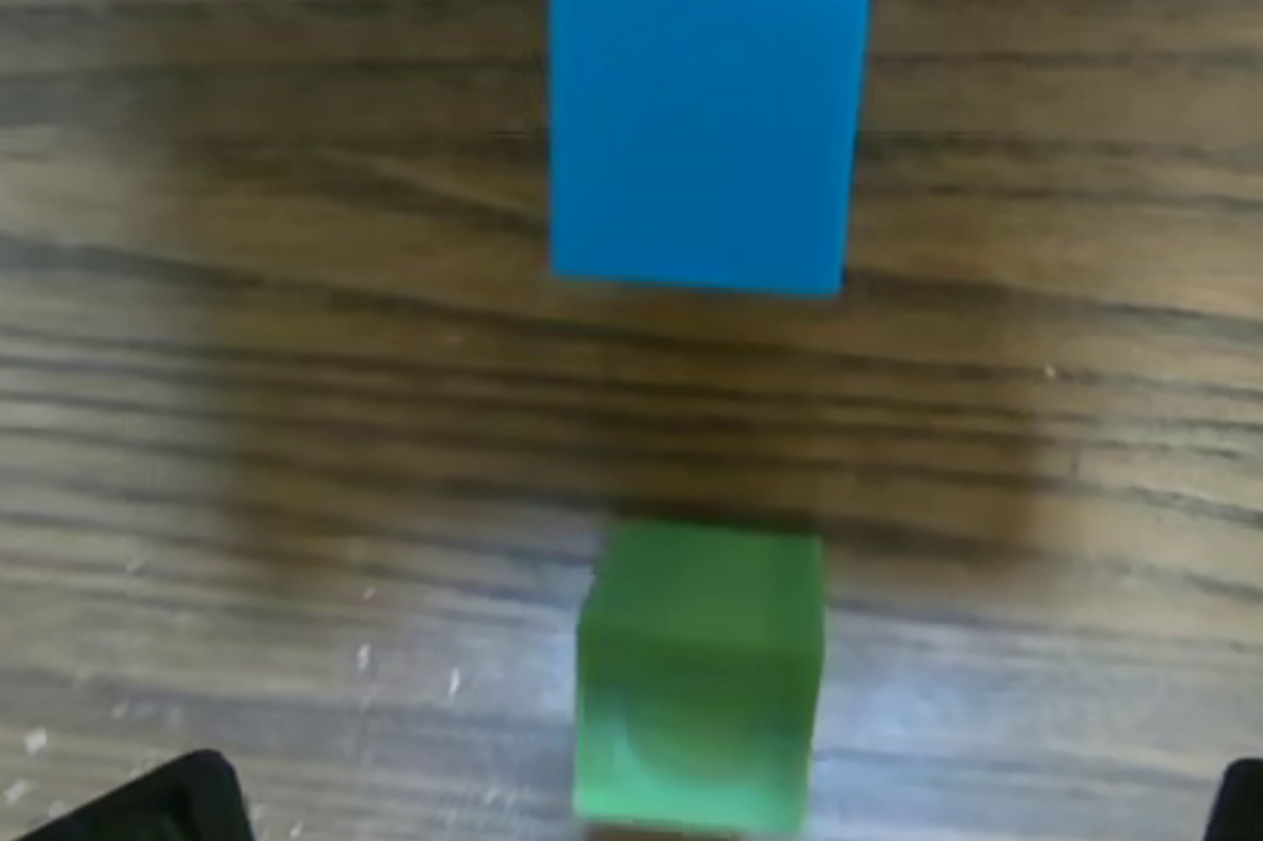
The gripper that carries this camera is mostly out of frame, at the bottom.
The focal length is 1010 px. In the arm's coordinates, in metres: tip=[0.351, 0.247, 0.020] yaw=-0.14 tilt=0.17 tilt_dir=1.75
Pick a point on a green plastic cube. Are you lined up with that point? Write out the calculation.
Green plastic cube: at (704, 674)
Where the gripper would land: (734, 760)
Error right in the picture ≈ -0.004 m
Error up in the picture ≈ 0.011 m
Picture right, in the arm's axes = (cos(yaw), sin(yaw)) = (cos(-0.14), sin(-0.14)) = (0.990, -0.140)
Picture up, in the arm's axes = (-sin(yaw), cos(yaw)) = (0.140, 0.990)
Move = error right × picture right + error up × picture up = -0.004 × (0.990, -0.140) + 0.011 × (0.140, 0.990) = (-0.002, 0.011) m
Goal = tip + move = (0.351, 0.247) + (-0.002, 0.011) = (0.349, 0.258) m
Length of the move = √((-0.002)² + 0.011²) = 0.011 m
Lined up (within 0.02 m)? 0.011 < 0.02, so yes
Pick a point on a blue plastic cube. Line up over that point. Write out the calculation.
Blue plastic cube: at (704, 123)
Where the gripper would land: (734, 760)
Error right in the picture ≈ -0.004 m
Error up in the picture ≈ 0.064 m
Picture right, in the arm's axes = (cos(yaw), sin(yaw)) = (cos(-0.14), sin(-0.14)) = (0.990, -0.140)
Picture up, in the arm's axes = (-sin(yaw), cos(yaw)) = (0.140, 0.990)
Move = error right × picture right + error up × picture up = -0.004 × (0.990, -0.140) + 0.064 × (0.140, 0.990) = (0.005, 0.064) m
Goal = tip + move = (0.351, 0.247) + (0.005, 0.064) = (0.356, 0.311) m
Length of the move = √(0.005² + 0.064²) = 0.064 m
Already lined up (within 0.02 m)? 0.064 ≥ 0.02, so no
